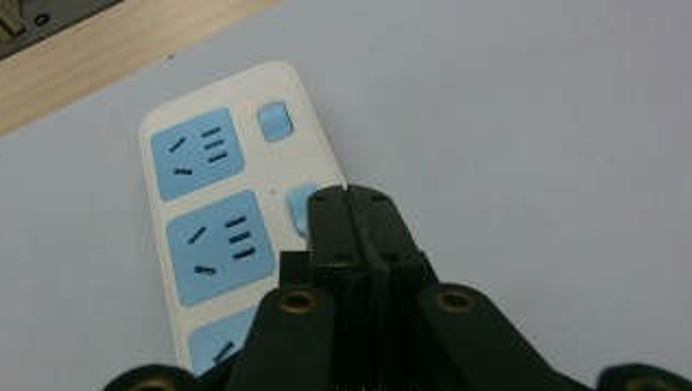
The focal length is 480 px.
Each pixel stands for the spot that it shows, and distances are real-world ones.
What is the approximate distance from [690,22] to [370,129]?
146mm

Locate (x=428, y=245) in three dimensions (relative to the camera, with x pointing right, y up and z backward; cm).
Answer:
(3.1, -1.9, -18.3)

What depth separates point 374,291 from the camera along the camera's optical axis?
8.0 cm

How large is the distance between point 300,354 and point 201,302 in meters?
0.10

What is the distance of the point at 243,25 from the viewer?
0.25 meters

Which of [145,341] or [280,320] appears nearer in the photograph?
[280,320]

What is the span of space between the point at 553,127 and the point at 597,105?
0.068 feet

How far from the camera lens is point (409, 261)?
0.263 feet

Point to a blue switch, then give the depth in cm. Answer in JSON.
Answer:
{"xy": [273, 121], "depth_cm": 18.1}

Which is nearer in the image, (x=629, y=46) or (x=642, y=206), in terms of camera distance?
(x=642, y=206)

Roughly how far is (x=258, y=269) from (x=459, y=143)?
10.1 cm

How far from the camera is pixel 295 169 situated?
6.68 inches

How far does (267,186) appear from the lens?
0.549 ft

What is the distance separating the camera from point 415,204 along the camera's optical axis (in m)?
0.19

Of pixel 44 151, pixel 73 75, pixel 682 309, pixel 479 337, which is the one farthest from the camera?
pixel 73 75

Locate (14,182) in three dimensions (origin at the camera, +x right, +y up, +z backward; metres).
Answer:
(-0.167, 0.007, -0.224)

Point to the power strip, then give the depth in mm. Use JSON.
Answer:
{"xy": [210, 243], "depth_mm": 160}

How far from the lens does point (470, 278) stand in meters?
0.17

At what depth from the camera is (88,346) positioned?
0.18 metres
